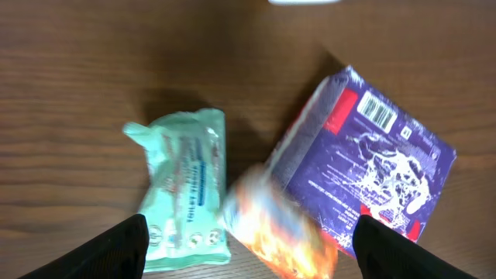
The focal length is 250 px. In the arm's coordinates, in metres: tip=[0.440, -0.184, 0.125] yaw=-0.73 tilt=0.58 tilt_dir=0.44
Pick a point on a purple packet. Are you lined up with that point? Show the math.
Purple packet: pixel (359, 163)
Spot straight below the gripper: (216, 194)
Offset right in the picture ≈ 0.098 m
Offset up in the picture ≈ 0.024 m
Picture right, in the arm's axes = (cos(yaw), sin(yaw)) = (cos(-0.73), sin(-0.73)) = (0.745, -0.667)
Picture up, in the arm's axes = (-sin(yaw), cos(yaw)) = (0.667, 0.745)
Move = offset right × picture right + offset up × picture up = 0.098 × (0.745, -0.667) + 0.024 × (0.667, 0.745) = (0.089, -0.047) m
New position = tip + move = (0.440, -0.184) + (0.089, -0.047) = (0.529, -0.231) m
Distance to move = √(0.089² + (-0.047)²) = 0.101 m
Lined up (within 0.02 m)? 0.101 ≥ 0.02, so no
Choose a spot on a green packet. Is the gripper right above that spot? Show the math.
Green packet: pixel (181, 140)
Spot straight below the gripper: (216, 194)
Offset right in the picture ≈ -0.026 m
Offset up in the picture ≈ 0.038 m
Picture right, in the arm's axes = (cos(yaw), sin(yaw)) = (cos(-0.73), sin(-0.73)) = (0.745, -0.667)
Picture up, in the arm's axes = (-sin(yaw), cos(yaw)) = (0.667, 0.745)
Move = offset right × picture right + offset up × picture up = -0.026 × (0.745, -0.667) + 0.038 × (0.667, 0.745) = (0.006, 0.046) m
New position = tip + move = (0.440, -0.184) + (0.006, 0.046) = (0.446, -0.138) m
Distance to move = √(0.006² + 0.046²) = 0.046 m
Lined up (within 0.02 m)? 0.046 ≥ 0.02, so no
